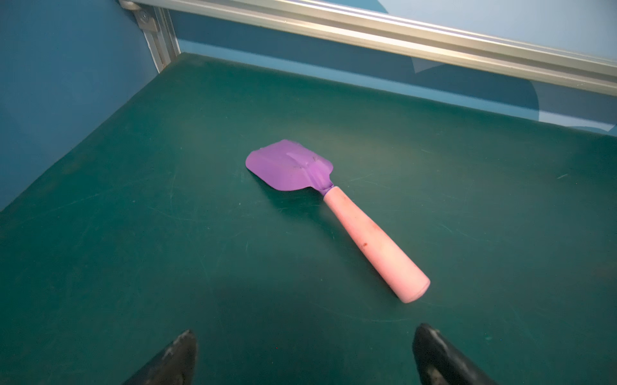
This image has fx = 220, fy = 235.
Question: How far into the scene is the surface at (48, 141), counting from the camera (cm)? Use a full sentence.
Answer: The camera sees the surface at (48, 141) at a depth of 22.2 cm.

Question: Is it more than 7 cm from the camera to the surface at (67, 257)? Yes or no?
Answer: Yes

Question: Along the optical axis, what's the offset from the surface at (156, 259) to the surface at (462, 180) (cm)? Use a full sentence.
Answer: Depth-wise, the surface at (462, 180) exceeds the surface at (156, 259) by 9.4 cm.

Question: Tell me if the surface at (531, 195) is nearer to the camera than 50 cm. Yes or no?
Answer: Yes

